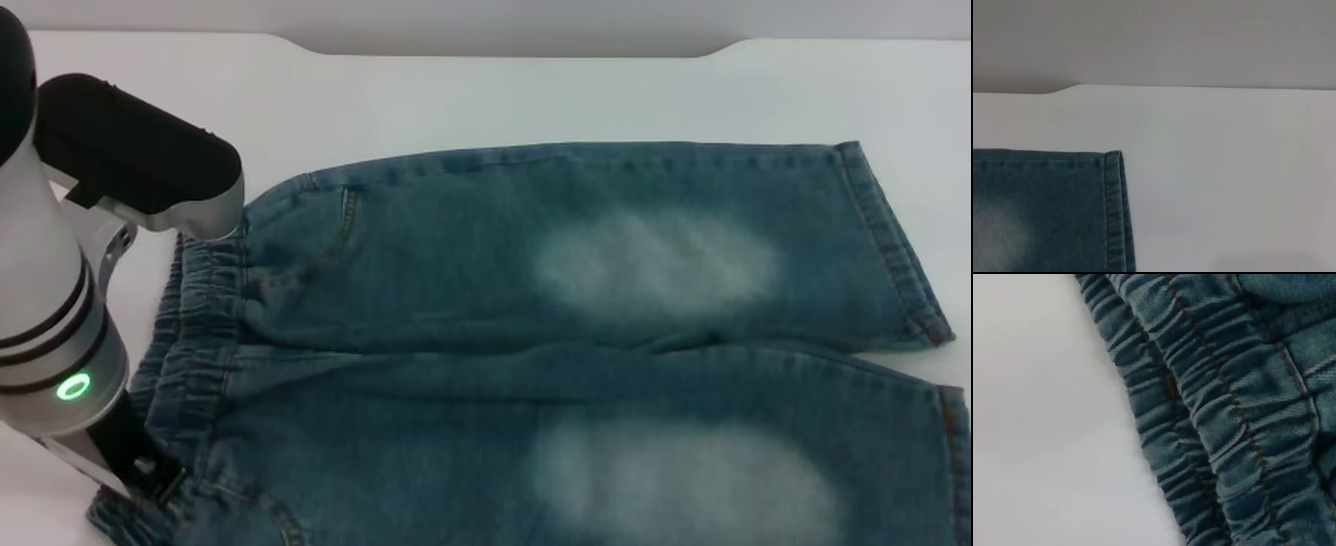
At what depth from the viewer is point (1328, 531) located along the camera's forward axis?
0.179m

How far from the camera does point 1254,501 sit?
0.180m

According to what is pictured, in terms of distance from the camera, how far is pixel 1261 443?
17.6 centimetres

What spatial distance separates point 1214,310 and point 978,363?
96mm

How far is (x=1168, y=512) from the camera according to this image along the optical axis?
19.1 centimetres

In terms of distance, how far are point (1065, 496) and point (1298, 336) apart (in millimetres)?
107

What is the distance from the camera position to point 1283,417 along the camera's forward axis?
17.4cm

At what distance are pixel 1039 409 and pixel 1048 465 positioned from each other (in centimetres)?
2.3

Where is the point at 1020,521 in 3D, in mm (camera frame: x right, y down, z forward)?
(-52, 44, 202)

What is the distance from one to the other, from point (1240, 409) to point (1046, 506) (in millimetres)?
85

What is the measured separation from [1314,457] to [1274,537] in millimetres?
32

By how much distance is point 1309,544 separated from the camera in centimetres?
17.9

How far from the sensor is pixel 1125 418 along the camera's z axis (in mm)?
194

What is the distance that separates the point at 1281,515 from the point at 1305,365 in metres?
0.055

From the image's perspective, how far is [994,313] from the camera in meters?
0.203

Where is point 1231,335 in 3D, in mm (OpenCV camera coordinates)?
(28, -27, 182)

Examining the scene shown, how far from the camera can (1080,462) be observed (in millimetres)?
197

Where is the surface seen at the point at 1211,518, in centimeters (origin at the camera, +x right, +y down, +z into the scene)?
(2.1, 4.1, 18.7)
